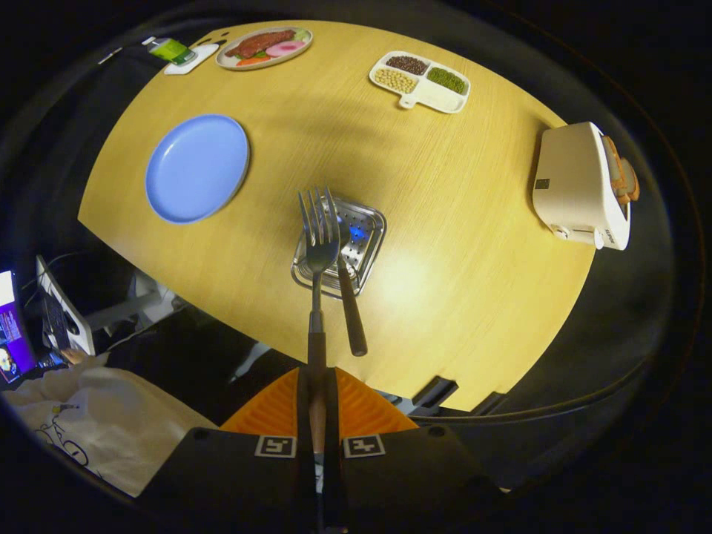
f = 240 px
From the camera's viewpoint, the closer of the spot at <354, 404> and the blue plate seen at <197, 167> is the spot at <354, 404>.
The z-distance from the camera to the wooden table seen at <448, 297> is 326 millimetres.
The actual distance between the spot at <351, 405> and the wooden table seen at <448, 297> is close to 270 millimetres.
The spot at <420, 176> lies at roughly 301 millimetres from the camera.
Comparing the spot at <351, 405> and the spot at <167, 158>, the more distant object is the spot at <167, 158>.
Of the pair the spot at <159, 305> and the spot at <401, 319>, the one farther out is the spot at <159, 305>.
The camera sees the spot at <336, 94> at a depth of 280 millimetres.
